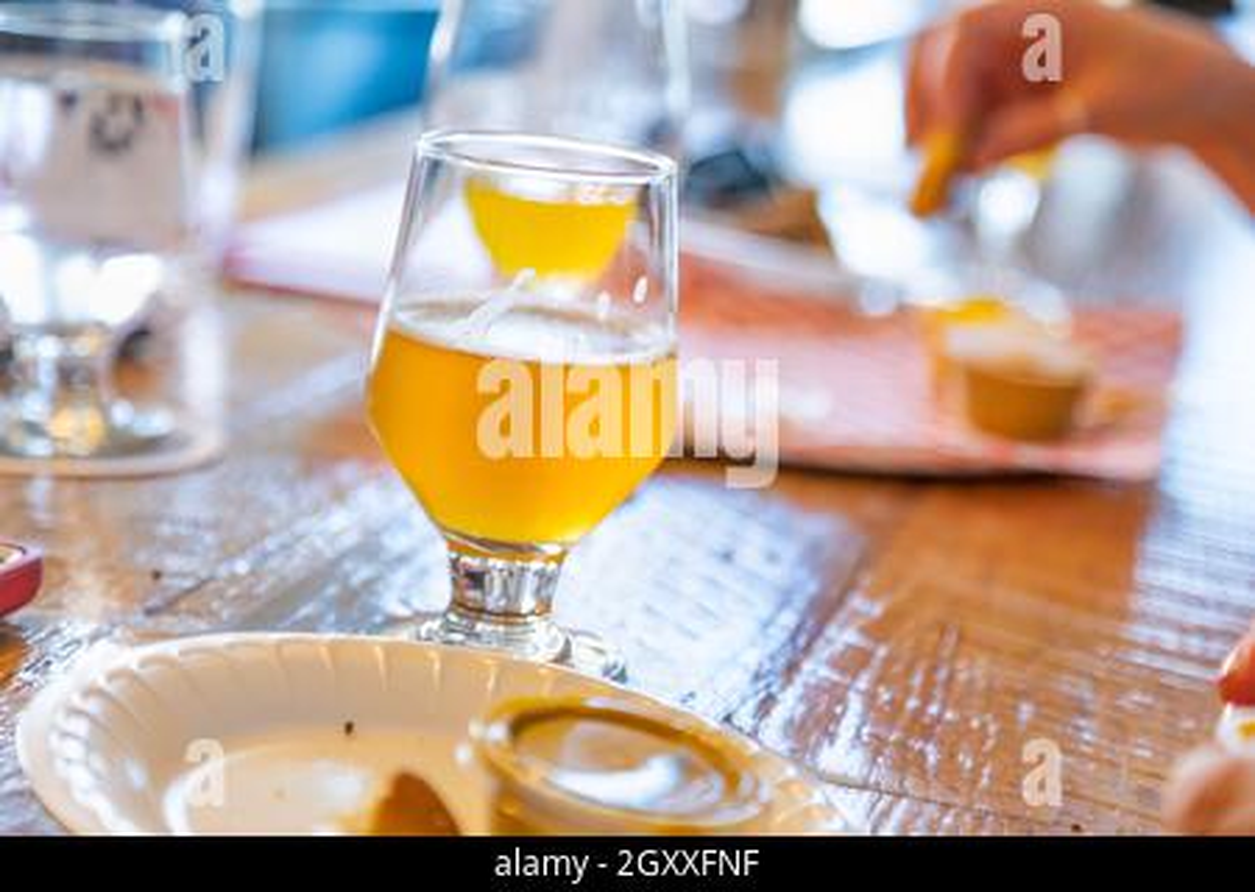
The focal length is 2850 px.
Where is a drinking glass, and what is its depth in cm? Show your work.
Pixel: (525, 366)
Edges: (508, 650), (542, 137)
Span in the image = sqrt((542 - 508)^2 + (650 - 137)^2) = 514 px
Actual span ≈ 12.1 cm
Distance from the camera = focal length * actual span / span in the image = 2850 * 12.1 / 514 = 67.1 cm
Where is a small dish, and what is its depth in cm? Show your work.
Pixel: (294, 734)
Edges: (18, 734), (829, 801)
Span in the image = sqrt((829 - 18)^2 + (801 - 734)^2) = 814 px
Actual span ≈ 16.7 cm
Distance from the camera = focal length * actual span / span in the image = 2850 * 16.7 / 814 = 58.5 cm
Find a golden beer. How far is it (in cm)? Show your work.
Pixel: (520, 416)
Edges: (369, 405), (673, 427)
Span in the image = sqrt((673 - 369)^2 + (427 - 405)^2) = 305 px
Actual span ≈ 7.1 cm
Distance from the camera = focal length * actual span / span in the image = 2850 * 7.1 / 305 = 66.3 cm
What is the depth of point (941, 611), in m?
0.773
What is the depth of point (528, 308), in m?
0.677
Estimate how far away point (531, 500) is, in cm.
66.2
